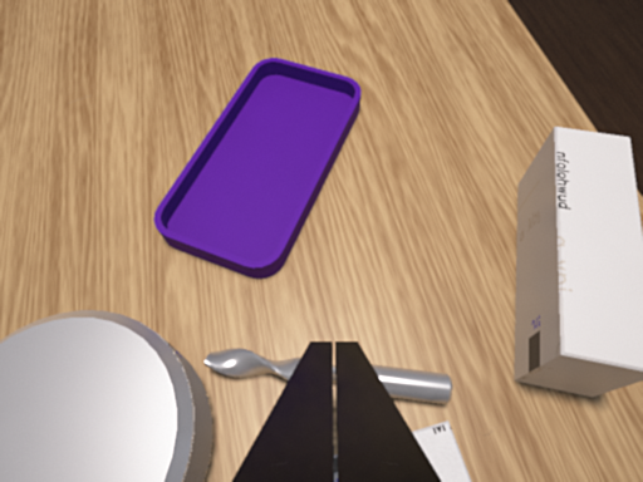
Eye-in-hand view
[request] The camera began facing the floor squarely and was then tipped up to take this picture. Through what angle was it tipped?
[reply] 28 deg
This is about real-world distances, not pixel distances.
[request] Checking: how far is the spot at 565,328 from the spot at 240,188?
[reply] 14.8 cm
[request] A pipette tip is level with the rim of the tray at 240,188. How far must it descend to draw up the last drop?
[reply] 0.9 cm
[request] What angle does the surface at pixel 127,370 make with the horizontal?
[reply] 0 deg
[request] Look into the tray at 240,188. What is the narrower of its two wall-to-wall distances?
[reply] 5.6 cm
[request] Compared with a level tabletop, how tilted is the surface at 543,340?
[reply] 90 deg
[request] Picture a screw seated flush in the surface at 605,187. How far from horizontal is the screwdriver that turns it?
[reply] 90 deg
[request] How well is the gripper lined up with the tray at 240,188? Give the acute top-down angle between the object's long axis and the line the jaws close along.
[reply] 68 deg
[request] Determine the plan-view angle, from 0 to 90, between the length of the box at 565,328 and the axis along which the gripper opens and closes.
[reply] 77 deg
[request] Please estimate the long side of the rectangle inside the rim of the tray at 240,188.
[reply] 11.3 cm
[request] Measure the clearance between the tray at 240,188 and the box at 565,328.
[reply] 8.7 cm
